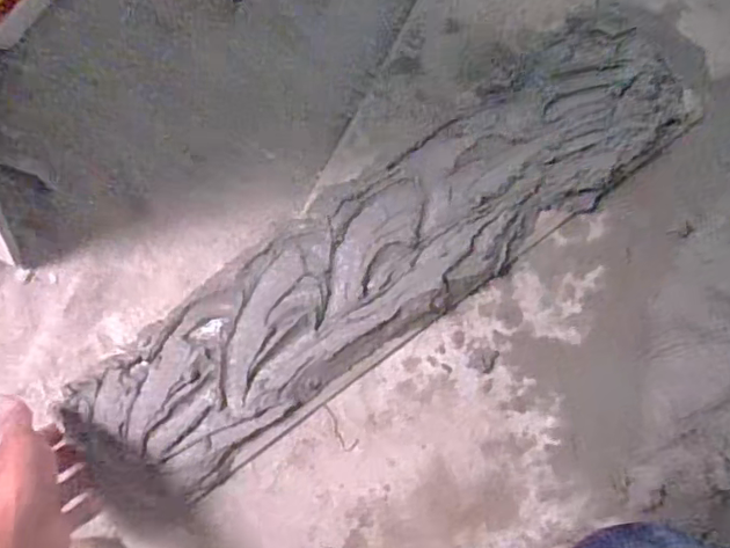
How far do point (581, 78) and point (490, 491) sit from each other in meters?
0.36

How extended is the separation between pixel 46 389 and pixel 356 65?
0.39m

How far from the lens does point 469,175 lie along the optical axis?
1.750 ft

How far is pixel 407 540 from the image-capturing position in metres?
0.56

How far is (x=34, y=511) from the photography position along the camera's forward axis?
1.412ft

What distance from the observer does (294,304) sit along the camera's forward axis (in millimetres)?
533

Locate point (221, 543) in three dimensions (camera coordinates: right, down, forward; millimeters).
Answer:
(-119, 225, 555)

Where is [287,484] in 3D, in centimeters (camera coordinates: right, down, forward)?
(-6.5, 17.8, 55.9)

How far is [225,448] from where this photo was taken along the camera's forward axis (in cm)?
53.6

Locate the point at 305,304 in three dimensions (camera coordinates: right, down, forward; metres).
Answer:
(-0.048, 0.024, 0.533)

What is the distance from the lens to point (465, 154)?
53.6 centimetres

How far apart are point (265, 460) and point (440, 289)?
8.13 inches

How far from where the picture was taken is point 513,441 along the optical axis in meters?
0.56

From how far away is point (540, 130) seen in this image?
53.7 centimetres

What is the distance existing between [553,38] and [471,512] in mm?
409

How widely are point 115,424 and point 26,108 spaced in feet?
0.90

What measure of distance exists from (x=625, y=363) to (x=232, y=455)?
334 millimetres

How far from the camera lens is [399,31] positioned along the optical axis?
1.856 feet
